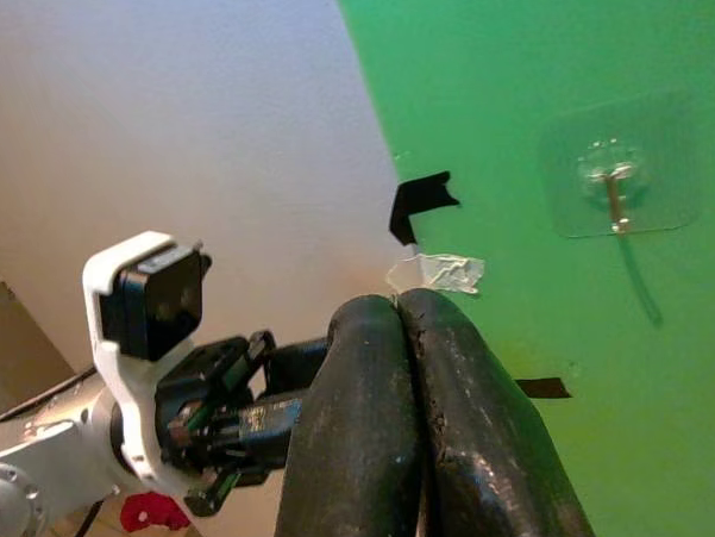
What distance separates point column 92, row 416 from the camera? About 22.2cm.
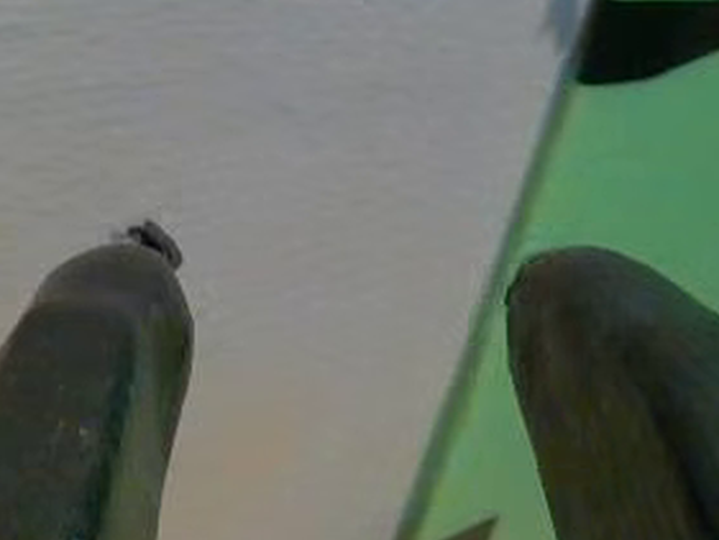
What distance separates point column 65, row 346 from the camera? About 7.3cm.
